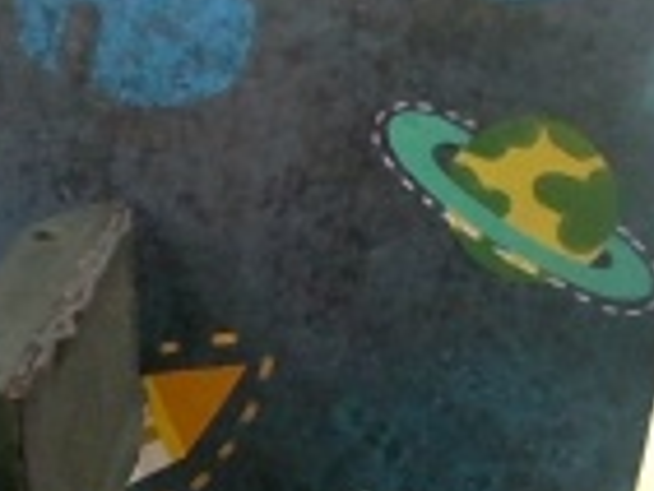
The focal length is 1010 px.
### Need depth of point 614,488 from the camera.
roughly 3.7 inches

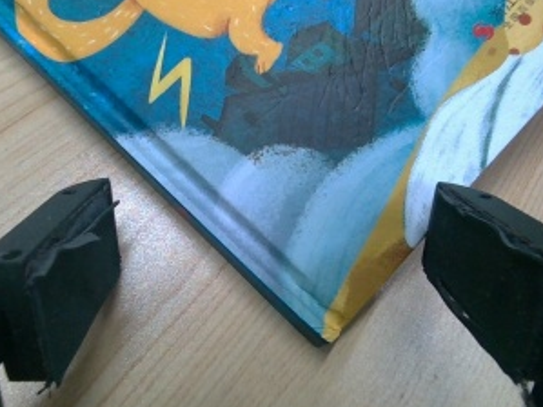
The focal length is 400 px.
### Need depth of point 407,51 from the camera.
roughly 4.7 inches

